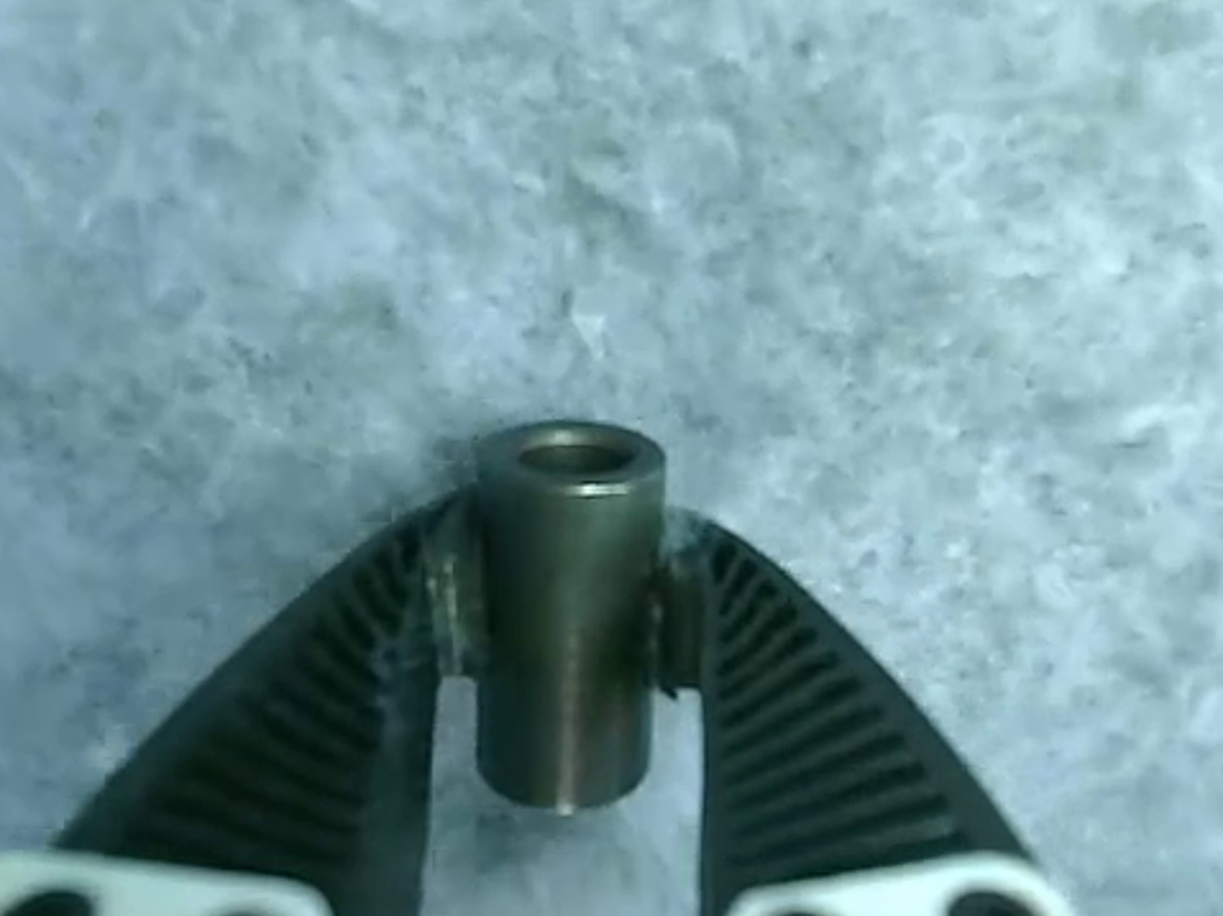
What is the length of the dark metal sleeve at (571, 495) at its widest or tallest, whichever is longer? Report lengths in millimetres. ~39 mm
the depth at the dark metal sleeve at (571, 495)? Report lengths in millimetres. ~106 mm
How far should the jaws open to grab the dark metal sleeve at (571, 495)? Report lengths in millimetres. ~16 mm
